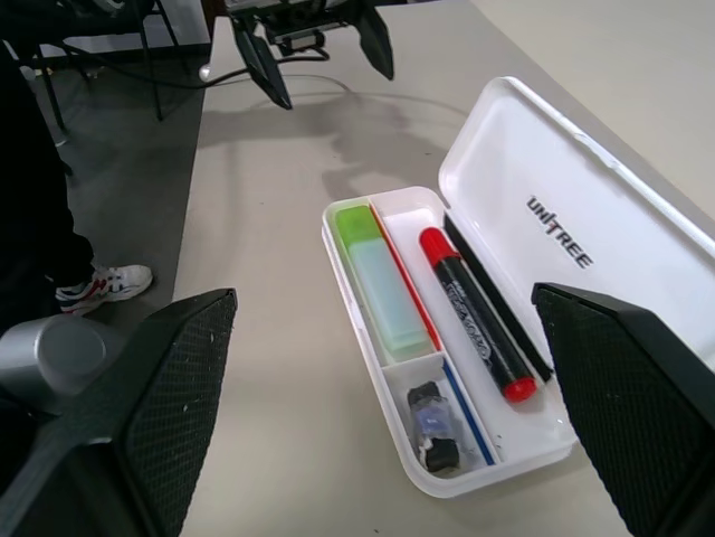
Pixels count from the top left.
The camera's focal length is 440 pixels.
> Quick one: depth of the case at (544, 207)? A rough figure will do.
The depth is 23 cm.
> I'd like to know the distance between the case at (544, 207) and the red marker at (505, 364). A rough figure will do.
I'd say 8 cm.
